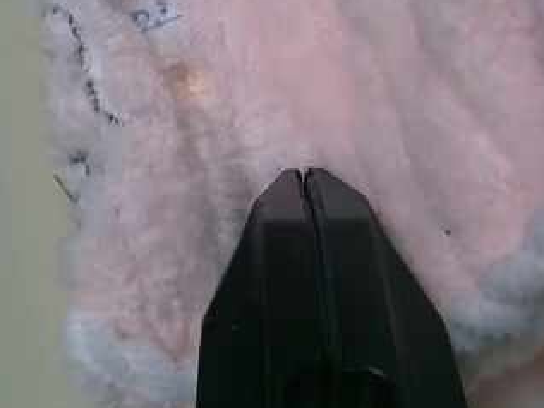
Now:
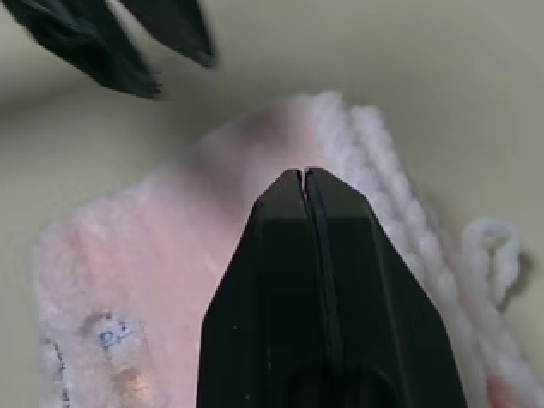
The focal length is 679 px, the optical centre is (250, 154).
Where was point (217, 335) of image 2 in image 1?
on the gripper
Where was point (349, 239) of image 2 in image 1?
on the gripper
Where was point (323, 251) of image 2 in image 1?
on the gripper
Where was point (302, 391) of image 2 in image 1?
on the gripper
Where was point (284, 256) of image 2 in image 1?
on the gripper
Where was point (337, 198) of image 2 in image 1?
on the gripper
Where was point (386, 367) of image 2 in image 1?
on the gripper
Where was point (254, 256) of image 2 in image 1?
on the gripper
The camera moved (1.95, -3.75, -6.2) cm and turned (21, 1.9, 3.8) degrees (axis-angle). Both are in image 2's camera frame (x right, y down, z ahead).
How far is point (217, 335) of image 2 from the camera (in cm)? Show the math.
In image 1: it moves with the camera, so can't triangulate
Depth ~ 9.2 cm
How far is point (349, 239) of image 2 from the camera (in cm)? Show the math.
In image 1: it moves with the camera, so can't triangulate
Depth ~ 10.5 cm
